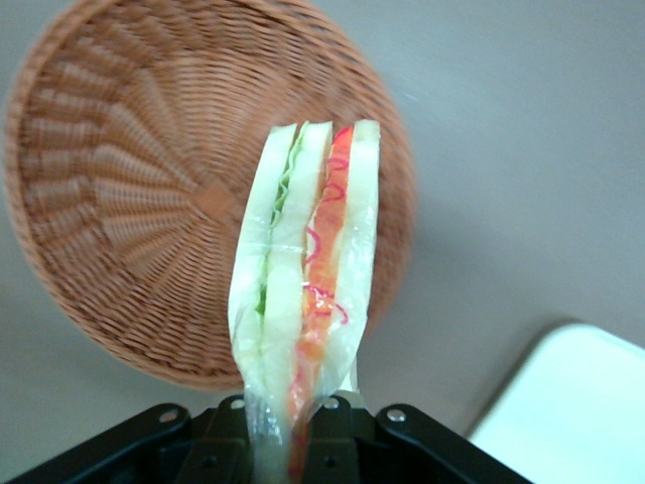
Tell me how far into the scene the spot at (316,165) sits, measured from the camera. 0.157 m
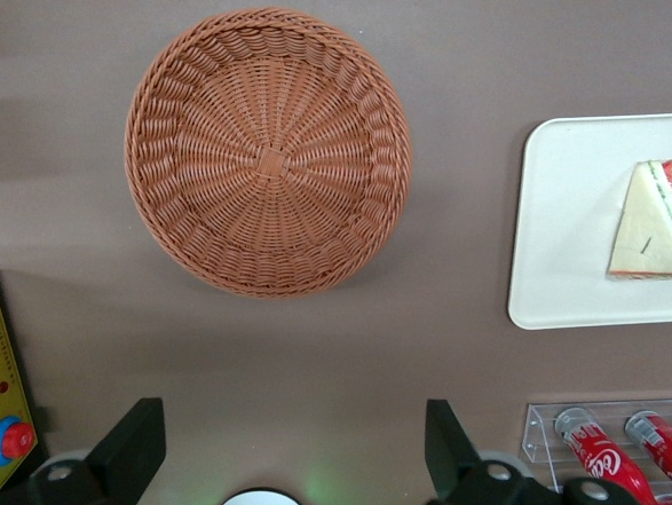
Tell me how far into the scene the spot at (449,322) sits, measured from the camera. 0.590 m
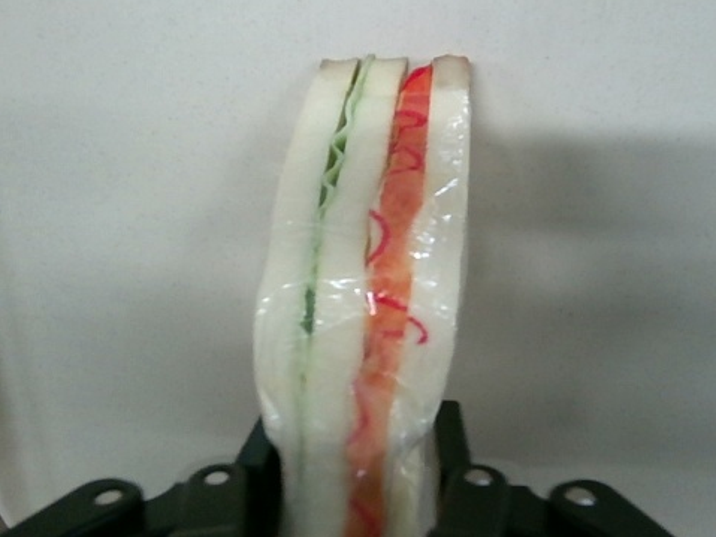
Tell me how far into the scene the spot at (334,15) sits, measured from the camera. 0.176 m
